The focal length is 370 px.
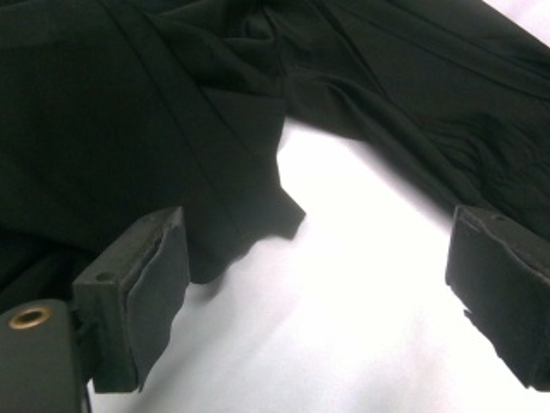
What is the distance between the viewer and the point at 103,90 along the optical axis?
0.401 feet

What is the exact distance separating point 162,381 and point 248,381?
0.085 feet

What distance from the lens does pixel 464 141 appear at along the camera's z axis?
0.221 metres

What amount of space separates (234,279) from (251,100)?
9.1 centimetres

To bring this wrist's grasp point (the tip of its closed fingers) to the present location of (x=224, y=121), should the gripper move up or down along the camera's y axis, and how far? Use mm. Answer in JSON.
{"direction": "up", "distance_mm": 45}

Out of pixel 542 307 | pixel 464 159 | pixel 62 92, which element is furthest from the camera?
pixel 464 159

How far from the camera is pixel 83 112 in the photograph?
0.115 meters

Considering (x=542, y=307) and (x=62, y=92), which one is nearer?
(x=542, y=307)

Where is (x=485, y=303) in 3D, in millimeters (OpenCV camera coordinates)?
(47, 22, 82)

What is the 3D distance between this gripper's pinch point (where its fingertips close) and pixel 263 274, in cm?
3.5

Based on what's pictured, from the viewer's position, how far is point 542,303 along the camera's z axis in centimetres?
6.6

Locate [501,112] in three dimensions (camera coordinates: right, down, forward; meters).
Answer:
(0.152, -0.063, 0.246)

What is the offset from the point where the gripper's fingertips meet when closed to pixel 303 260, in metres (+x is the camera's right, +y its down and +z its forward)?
(-0.001, 0.014, 0.032)

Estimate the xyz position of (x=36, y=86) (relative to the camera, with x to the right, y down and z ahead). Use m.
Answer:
(-0.065, -0.032, 0.101)

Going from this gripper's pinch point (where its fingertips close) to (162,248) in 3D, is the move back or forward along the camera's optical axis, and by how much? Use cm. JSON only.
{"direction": "back", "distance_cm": 3.1}

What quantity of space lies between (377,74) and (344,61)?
0.85 inches

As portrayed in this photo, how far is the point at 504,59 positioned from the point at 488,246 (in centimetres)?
25.2

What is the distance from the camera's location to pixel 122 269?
0.068 m

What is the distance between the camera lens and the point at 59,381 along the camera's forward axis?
50mm

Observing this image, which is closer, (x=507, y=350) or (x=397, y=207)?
(x=507, y=350)

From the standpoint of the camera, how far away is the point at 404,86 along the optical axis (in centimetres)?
22.8

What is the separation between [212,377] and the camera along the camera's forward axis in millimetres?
115

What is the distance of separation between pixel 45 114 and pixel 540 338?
0.420ft

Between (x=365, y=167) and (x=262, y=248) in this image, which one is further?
(x=365, y=167)

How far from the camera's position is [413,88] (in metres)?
0.230

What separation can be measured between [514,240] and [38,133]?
12.0 cm

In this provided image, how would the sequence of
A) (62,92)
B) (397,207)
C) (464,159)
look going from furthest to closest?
(464,159) → (397,207) → (62,92)
